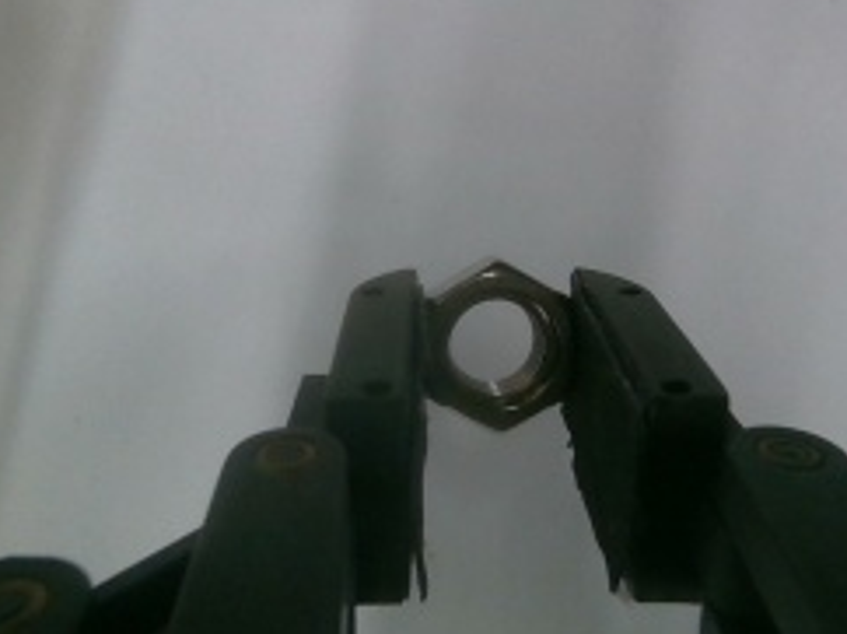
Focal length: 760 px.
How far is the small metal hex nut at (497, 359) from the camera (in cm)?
10.1
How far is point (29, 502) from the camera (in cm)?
12.8
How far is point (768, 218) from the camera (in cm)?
15.6
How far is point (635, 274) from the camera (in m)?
0.150
